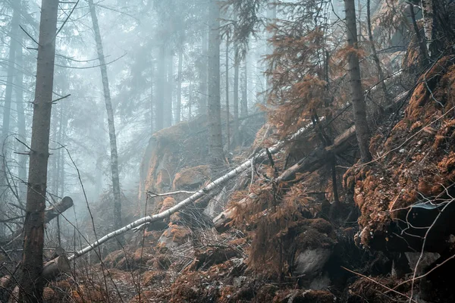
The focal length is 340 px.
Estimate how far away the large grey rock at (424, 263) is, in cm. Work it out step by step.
Opposite edges: (405, 255), (440, 255)
Real size ~ 36.0 cm
Size in pixels = 440 - 405 = 35 px
Depth = focal length * real size / size in pixels = 340 * 36.0 / 35 = 349.7 cm
